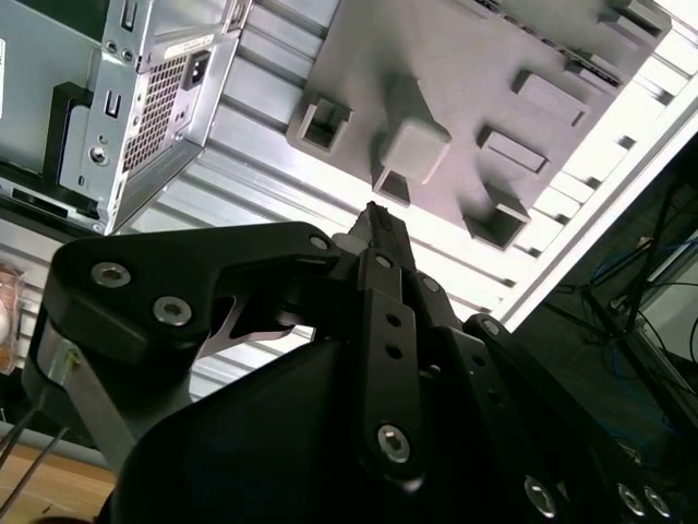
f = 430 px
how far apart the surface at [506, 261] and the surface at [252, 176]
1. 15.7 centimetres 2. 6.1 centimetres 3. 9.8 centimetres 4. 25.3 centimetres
4. 25.3 centimetres
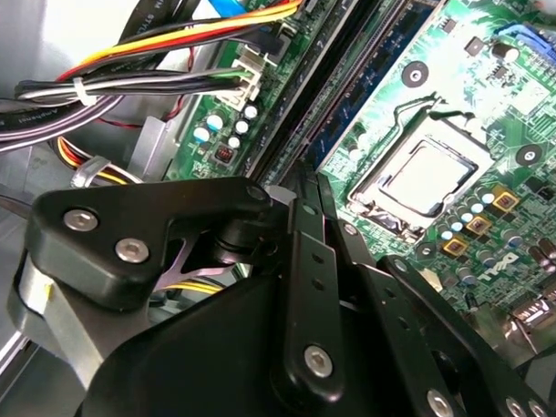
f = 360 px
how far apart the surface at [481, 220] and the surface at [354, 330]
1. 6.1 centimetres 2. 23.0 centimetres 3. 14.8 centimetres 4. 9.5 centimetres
3. 14.8 centimetres
